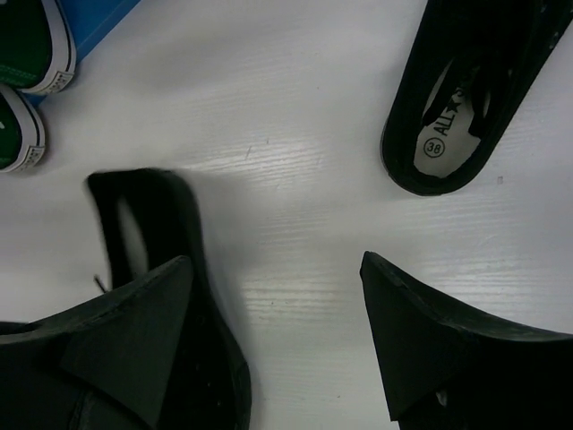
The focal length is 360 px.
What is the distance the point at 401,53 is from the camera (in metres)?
0.245

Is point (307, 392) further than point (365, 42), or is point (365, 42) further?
point (307, 392)

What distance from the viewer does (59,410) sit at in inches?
2.63

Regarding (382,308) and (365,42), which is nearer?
(382,308)

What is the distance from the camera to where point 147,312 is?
104 millimetres

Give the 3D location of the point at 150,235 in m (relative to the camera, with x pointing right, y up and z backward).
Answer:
(-0.108, -0.014, -0.276)

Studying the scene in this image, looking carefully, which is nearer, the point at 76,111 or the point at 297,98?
the point at 297,98

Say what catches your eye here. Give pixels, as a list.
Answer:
- black slip-on (175,215)

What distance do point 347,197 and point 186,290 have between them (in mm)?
153

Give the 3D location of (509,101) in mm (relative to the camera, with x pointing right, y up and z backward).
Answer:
(120, 63, -190)

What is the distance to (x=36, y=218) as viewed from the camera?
13.20 inches

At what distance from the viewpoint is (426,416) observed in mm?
83

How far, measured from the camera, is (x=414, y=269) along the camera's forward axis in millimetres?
257

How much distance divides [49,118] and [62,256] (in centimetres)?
12.8

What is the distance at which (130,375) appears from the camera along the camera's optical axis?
93mm

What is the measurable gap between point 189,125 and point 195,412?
0.235 meters

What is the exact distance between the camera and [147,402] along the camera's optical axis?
4.09 inches

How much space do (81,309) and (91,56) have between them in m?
0.294
